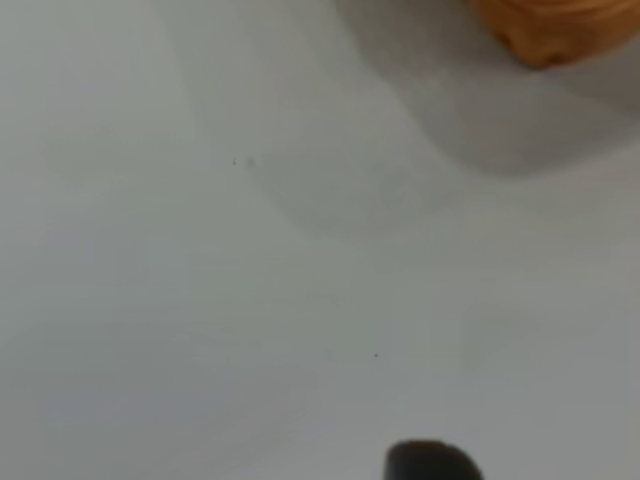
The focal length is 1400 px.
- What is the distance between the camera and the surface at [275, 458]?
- 440 mm or so.
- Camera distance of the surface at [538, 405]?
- 452 mm, roughly.
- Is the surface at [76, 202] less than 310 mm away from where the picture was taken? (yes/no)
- No
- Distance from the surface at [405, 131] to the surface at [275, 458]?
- I get 130 mm.
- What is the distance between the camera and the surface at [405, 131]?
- The camera is 499 mm from the surface at [405, 131].
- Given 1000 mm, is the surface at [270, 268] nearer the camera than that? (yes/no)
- Yes
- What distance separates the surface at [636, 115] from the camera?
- Roughly 506 mm from the viewpoint.
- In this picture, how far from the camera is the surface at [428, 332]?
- The camera is 462 mm from the surface at [428, 332].
